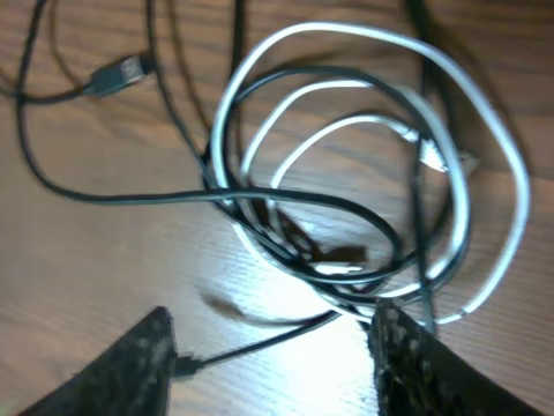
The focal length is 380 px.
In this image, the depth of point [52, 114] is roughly 25.3 cm.
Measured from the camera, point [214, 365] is 26.3 cm away.
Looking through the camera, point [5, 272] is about 31.6 cm away.
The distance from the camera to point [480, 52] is 16.5 cm.
